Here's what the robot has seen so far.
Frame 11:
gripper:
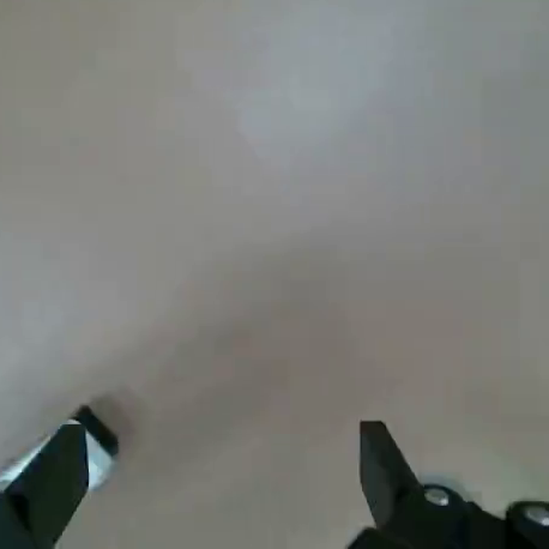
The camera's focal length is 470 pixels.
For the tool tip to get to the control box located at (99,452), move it 17.1 centimeters left, 20.8 centimeters down and 35.8 centimeters forward.
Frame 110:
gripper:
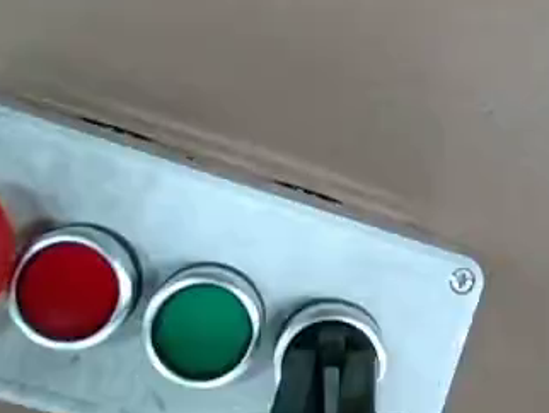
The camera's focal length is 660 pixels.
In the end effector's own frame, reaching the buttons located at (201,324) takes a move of 3.2 centimeters left, 1.1 centimeters up and 0.4 centimeters forward.
